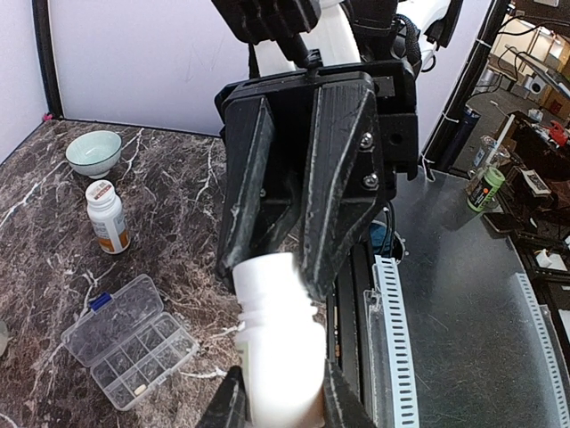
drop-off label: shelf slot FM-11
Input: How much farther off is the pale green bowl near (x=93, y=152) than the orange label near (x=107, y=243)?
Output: 4.6 in
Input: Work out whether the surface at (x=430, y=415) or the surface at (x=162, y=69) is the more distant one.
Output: The surface at (x=162, y=69)
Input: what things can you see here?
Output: there's a pale green bowl, white bottles, a clear compartment case, a black robot gripper and a dark marbled tabletop.
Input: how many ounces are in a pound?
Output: 16 ounces
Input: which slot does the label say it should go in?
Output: it should go in slot FM-11.
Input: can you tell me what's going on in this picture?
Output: a black robot gripper is at a white bottle above a dark marbled table, with a bowl, another bottle and an open clear case nearby.
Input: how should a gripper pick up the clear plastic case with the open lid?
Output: close the lid first if you can, then grip it gently by the sides and keep it level so nothing spills out.
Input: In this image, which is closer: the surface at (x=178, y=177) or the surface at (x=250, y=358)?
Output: The surface at (x=250, y=358)
